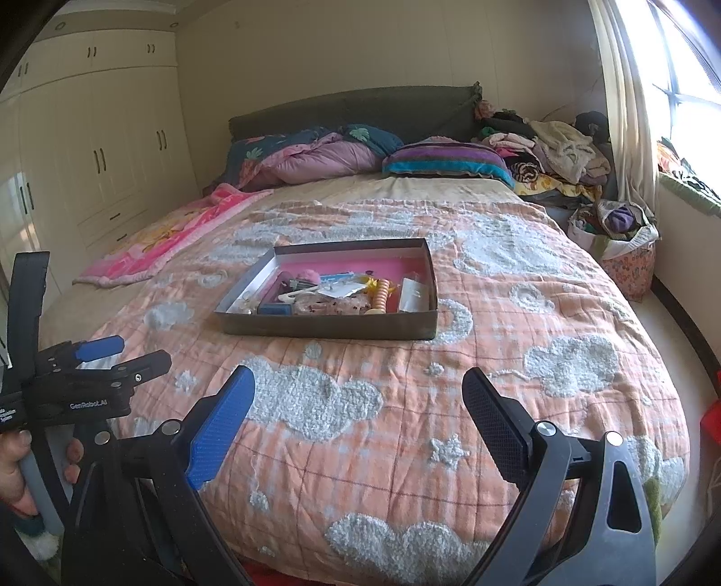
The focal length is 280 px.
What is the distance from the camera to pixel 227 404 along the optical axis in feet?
0.293

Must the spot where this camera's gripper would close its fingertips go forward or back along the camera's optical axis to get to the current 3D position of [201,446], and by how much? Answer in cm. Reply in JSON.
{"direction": "back", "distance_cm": 6.3}

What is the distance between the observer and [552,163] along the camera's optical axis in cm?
121.6

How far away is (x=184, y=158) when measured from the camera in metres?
2.301

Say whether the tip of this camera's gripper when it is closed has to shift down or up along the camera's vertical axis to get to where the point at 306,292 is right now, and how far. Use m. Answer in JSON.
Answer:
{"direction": "up", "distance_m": 0.040}

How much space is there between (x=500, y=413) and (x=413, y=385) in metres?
0.201

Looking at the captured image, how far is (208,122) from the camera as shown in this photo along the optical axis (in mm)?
2140

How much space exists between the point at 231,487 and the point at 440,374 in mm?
245

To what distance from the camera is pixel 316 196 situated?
1.086 m

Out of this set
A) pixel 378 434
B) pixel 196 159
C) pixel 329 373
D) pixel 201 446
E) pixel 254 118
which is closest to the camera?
pixel 201 446

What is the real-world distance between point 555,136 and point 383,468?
1972 millimetres

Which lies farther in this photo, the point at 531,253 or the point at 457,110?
the point at 457,110

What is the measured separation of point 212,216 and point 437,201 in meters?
0.869

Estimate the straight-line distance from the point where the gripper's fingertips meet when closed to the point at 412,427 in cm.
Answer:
14.3

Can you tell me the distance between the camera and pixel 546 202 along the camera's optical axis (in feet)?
4.311

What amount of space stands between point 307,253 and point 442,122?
183.7 centimetres

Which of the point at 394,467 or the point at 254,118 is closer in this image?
the point at 394,467

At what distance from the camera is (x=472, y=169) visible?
3.630 ft

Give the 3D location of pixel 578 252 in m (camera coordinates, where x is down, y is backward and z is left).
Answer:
(-0.092, -0.450, -0.472)

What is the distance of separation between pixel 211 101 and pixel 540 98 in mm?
3066

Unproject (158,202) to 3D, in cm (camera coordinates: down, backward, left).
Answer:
(-91.9, -209.4, 196.9)

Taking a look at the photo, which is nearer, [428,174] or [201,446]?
[201,446]

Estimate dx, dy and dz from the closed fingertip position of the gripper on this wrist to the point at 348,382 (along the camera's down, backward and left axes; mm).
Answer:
(57, -160, 12)

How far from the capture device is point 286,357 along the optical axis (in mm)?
326

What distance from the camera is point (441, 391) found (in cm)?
26.0

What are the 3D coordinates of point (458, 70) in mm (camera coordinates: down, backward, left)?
(-1813, -1569, -810)

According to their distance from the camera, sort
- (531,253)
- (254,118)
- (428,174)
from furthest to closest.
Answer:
1. (254,118)
2. (428,174)
3. (531,253)
